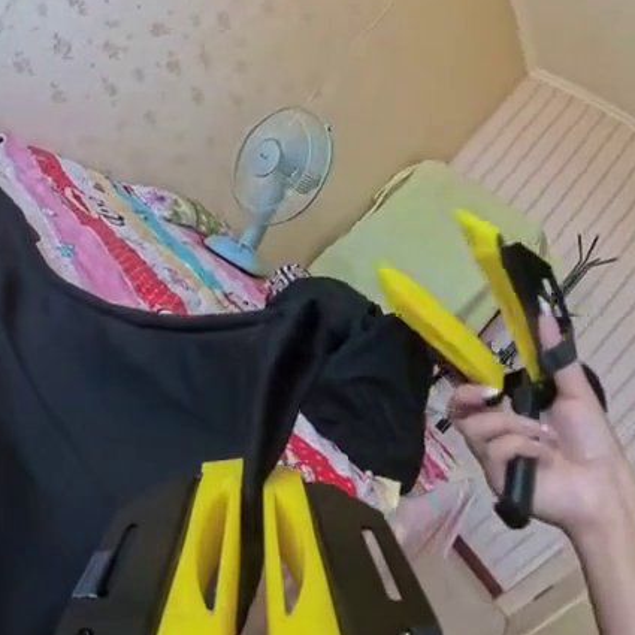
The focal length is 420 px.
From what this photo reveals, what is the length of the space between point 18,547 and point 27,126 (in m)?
1.760

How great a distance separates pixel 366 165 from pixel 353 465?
2244 millimetres

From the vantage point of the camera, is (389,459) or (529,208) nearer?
(389,459)

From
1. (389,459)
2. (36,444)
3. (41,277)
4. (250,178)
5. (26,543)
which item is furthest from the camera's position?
(250,178)

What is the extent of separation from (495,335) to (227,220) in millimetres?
1586

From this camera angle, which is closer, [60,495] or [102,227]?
[60,495]

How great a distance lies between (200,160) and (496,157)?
1983 mm

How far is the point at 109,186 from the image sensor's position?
5.315 ft

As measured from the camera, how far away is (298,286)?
1093 mm

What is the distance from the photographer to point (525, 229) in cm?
244.4

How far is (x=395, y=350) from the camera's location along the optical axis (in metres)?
0.894

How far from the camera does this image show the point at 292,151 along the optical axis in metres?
1.724

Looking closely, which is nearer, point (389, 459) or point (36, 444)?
point (36, 444)

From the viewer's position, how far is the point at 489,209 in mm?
2538

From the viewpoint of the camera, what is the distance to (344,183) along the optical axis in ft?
8.490

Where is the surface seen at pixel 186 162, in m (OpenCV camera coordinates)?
(-0.575, -0.757, 1.938)

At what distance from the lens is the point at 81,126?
1.545 m

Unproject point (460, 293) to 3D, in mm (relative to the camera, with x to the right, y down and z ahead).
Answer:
(790, -164, 2367)

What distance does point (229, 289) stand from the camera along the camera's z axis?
133.8 centimetres

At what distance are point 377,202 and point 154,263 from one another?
1973mm

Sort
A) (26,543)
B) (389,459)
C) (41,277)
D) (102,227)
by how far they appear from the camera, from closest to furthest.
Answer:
(26,543) → (41,277) → (389,459) → (102,227)

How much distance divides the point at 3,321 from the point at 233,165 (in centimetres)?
186.7

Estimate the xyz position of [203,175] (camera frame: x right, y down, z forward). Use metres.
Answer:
(-0.516, -0.711, 2.032)
